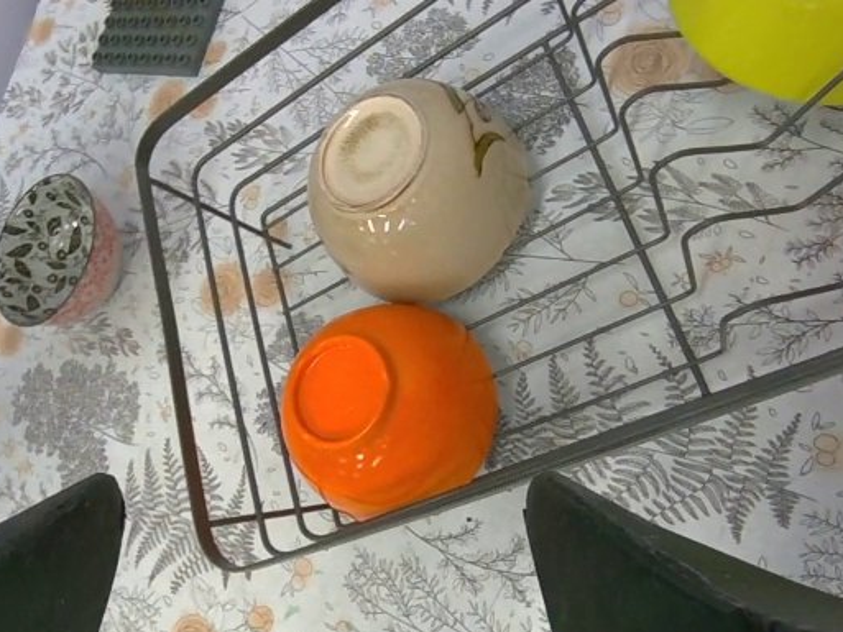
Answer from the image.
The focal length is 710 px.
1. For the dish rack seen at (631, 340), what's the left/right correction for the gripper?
I'd say 14.9 cm right.
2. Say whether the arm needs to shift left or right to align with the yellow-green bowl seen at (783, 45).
My answer: right.
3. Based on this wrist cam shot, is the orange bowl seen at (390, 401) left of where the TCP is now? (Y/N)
N
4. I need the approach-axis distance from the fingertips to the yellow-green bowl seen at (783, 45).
Close to 17.7 cm.
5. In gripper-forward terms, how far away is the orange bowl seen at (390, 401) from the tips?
12.4 cm.
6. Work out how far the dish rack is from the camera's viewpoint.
Its depth is about 34.5 cm.
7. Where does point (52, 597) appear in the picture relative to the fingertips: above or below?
In the picture, point (52, 597) is below the fingertips.
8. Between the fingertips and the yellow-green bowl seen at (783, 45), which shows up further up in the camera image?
The yellow-green bowl seen at (783, 45) is further up in the camera image.
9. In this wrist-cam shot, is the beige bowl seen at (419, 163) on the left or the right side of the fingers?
The answer is right.
